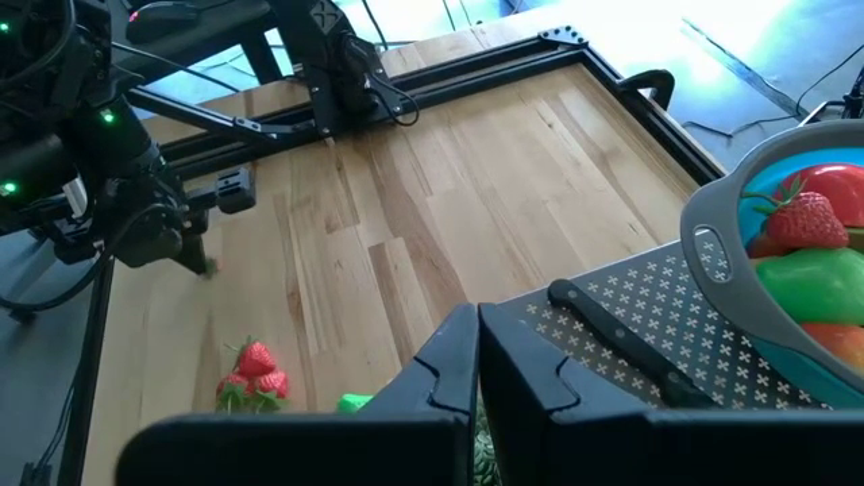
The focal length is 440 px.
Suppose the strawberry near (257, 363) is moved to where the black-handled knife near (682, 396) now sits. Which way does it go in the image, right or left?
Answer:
right
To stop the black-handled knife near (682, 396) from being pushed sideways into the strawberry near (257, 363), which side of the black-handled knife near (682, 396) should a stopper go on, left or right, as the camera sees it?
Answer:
left
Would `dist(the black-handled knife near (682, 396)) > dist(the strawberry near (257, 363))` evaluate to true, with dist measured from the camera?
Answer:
no
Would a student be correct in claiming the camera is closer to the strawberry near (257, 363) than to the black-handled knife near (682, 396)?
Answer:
no
